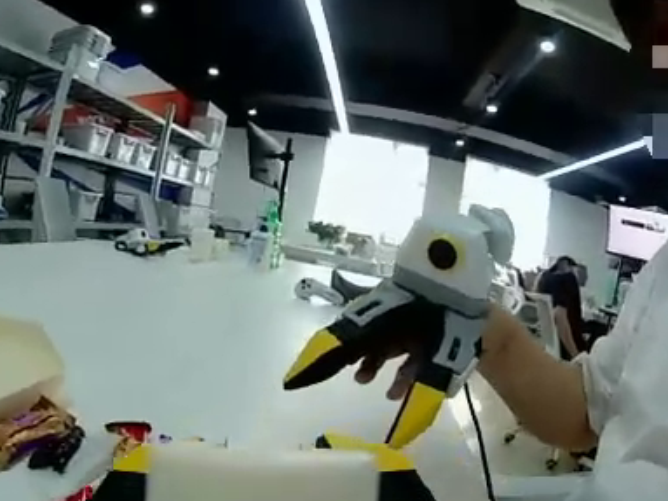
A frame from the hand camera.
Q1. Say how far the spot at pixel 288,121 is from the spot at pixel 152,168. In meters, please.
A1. 2.89m

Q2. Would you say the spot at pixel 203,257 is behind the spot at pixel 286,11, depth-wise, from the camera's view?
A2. no

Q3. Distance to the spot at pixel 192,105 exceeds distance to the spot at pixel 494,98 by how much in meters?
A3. 0.68m

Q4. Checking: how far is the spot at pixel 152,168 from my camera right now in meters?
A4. 3.21m

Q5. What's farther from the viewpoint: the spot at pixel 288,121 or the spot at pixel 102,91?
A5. the spot at pixel 288,121

